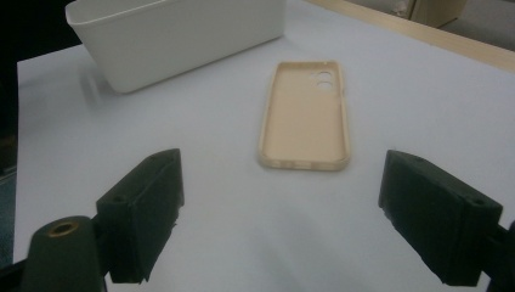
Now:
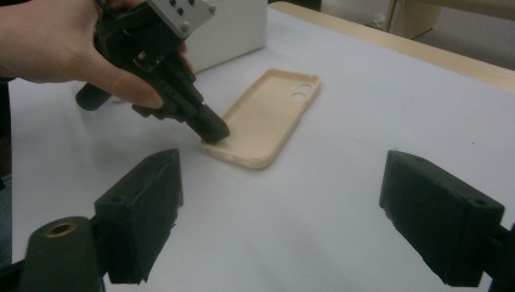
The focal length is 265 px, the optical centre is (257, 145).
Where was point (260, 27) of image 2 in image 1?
[277, 14]
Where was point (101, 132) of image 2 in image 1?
[108, 124]
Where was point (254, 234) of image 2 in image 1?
[266, 242]
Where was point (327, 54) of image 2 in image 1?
[348, 44]
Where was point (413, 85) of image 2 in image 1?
[444, 81]
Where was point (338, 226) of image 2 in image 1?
[358, 238]
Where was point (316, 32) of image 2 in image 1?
[336, 20]
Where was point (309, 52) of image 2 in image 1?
[328, 43]
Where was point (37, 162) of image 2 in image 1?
[42, 154]
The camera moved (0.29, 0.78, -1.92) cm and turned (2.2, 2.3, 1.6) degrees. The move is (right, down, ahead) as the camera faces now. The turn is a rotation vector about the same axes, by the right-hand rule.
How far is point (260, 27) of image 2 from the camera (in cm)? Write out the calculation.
Same point in image 1: (277, 14)
Lens distortion: small
Corrected for the turn = (277, 14) rotated by (-2.2, -2.3, -1.6) degrees = (263, 26)
Disparity in x = 263 - 260 = 3 px, too small to triangulate
Estimated depth ~ 40.3 cm
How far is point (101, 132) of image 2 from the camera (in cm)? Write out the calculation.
Same point in image 1: (108, 124)
Lens distortion: small
Corrected for the turn = (108, 124) rotated by (-2.2, -2.3, -1.6) degrees = (94, 138)
Disparity in x = 94 - 101 = -7 px, too small to triangulate
Estimated depth ~ 31.5 cm
